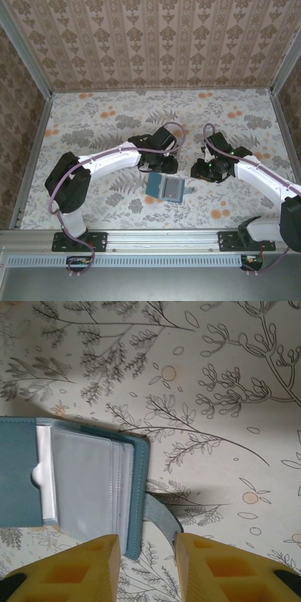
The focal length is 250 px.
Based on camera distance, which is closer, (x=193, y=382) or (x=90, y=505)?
(x=193, y=382)

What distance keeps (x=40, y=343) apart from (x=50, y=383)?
1.17 inches

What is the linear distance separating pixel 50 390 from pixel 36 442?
4.4cm

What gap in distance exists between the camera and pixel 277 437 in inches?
5.22

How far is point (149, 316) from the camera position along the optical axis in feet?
0.467

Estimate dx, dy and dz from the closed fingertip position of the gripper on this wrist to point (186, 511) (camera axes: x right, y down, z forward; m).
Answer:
(0.026, 0.005, 0.077)

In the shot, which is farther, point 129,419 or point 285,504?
point 129,419

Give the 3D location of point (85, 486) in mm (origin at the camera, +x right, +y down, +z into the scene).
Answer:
(-51, 27, 188)

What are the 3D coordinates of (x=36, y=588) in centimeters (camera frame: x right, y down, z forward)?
(-2.7, 3.3, 5.7)

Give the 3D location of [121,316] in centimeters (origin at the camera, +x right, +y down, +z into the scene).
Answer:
(-1.8, -8.3, 14.9)

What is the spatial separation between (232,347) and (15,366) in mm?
172

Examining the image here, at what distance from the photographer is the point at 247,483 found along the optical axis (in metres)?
0.147

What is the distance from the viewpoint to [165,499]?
17.5 cm

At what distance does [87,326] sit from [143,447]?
0.292 feet

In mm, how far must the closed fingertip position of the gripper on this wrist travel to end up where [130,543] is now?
110

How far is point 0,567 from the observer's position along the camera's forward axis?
31.5cm

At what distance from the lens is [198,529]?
0.170m

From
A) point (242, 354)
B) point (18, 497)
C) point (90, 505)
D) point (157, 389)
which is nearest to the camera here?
point (242, 354)

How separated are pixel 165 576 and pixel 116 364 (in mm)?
165

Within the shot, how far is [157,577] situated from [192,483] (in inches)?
3.70

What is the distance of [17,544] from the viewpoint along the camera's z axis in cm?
28.0

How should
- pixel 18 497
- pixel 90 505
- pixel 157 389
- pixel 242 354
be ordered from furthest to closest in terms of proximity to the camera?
1. pixel 18 497
2. pixel 90 505
3. pixel 157 389
4. pixel 242 354

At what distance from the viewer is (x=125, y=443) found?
16.8 centimetres

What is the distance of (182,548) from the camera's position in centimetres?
8.0

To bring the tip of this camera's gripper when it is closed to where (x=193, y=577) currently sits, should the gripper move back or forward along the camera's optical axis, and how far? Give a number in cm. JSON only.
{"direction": "back", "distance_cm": 2.8}

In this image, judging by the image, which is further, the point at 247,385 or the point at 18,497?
the point at 18,497

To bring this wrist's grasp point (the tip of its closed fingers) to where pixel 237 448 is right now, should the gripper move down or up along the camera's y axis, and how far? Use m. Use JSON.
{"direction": "up", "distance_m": 0.037}
